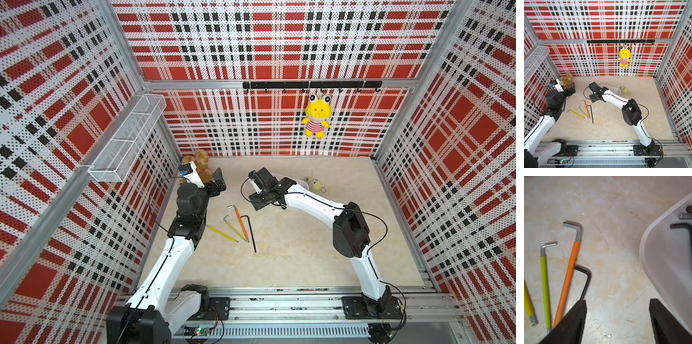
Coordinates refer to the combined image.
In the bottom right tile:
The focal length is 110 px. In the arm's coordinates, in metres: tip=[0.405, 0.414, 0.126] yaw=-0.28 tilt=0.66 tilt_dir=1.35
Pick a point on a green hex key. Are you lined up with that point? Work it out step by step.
Green hex key: pixel (544, 285)
Where the gripper would land if lowered vertically: (619, 288)
Gap right in the picture ~ -0.144 m
Gap up in the picture ~ 0.003 m
Picture right, in the arm's axes = (cos(yaw), sin(yaw)) = (cos(-0.28), sin(-0.28)) = (0.961, -0.276)
Picture up, in the arm's axes = (-sin(yaw), cos(yaw)) = (0.276, 0.961)
Move = gap right * picture right + gap up * picture up = -0.144 * (0.961, -0.276) + 0.003 * (0.276, 0.961) = (-0.138, 0.043) m
Goal = tip + move = (0.405, 0.414) + (-0.138, 0.043) = (0.267, 0.457) m
Length of the move = sqrt((-0.138)**2 + 0.043**2) = 0.145 m
Lined up (within 0.02 m)? 0.145 >= 0.02, so no
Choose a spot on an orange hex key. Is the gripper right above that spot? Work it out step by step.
Orange hex key: pixel (569, 279)
Where the gripper would land if lowered vertically: (619, 288)
Gap right in the picture ~ -0.094 m
Gap up in the picture ~ 0.017 m
Picture right, in the arm's axes = (cos(yaw), sin(yaw)) = (cos(-0.28), sin(-0.28)) = (0.961, -0.276)
Picture up, in the arm's axes = (-sin(yaw), cos(yaw)) = (0.276, 0.961)
Move = gap right * picture right + gap up * picture up = -0.094 * (0.961, -0.276) + 0.017 * (0.276, 0.961) = (-0.086, 0.042) m
Goal = tip + move = (0.405, 0.414) + (-0.086, 0.042) = (0.319, 0.456) m
Length of the move = sqrt((-0.086)**2 + 0.042**2) = 0.096 m
Lined up (within 0.02 m)? 0.096 >= 0.02, so no
